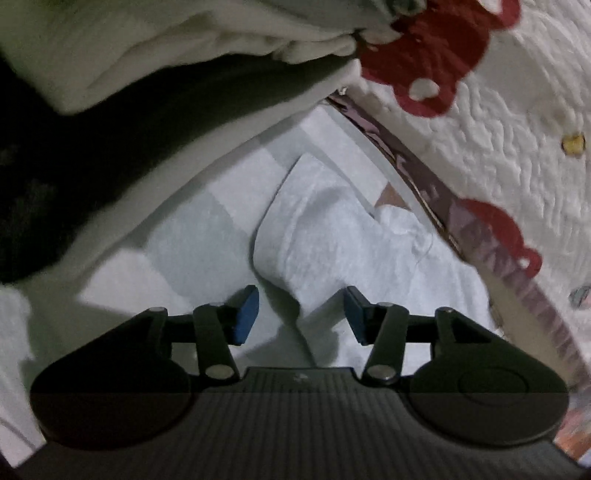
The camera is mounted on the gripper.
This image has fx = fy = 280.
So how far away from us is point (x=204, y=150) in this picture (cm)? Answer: 14.4 centimeters.
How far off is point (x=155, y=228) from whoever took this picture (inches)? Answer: About 5.7 inches.
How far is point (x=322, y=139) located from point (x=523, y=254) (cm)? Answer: That's roughly 35.3 centimeters.
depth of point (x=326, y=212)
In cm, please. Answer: I'd estimate 18.9 centimeters.
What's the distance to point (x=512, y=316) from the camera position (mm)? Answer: Maybe 377 millimeters.
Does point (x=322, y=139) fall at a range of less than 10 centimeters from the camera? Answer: no
